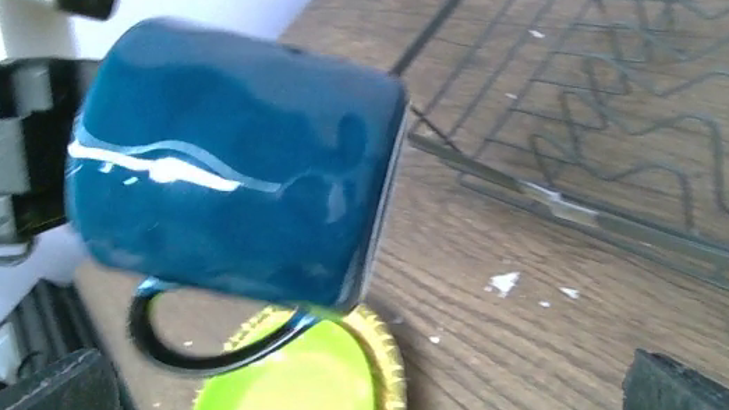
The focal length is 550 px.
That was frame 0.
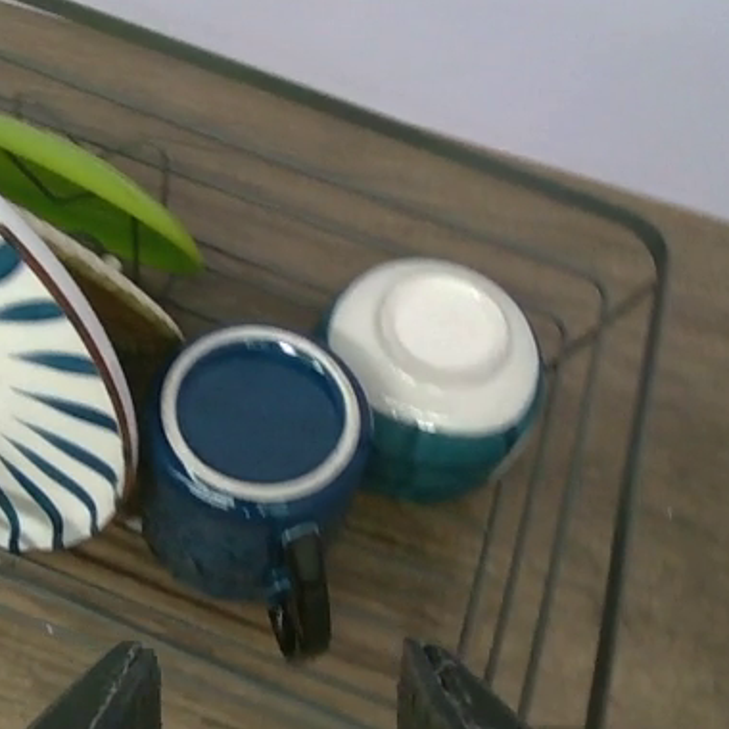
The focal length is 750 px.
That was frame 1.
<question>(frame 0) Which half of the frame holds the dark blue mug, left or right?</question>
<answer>Left</answer>
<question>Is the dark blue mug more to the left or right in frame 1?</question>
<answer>Left</answer>
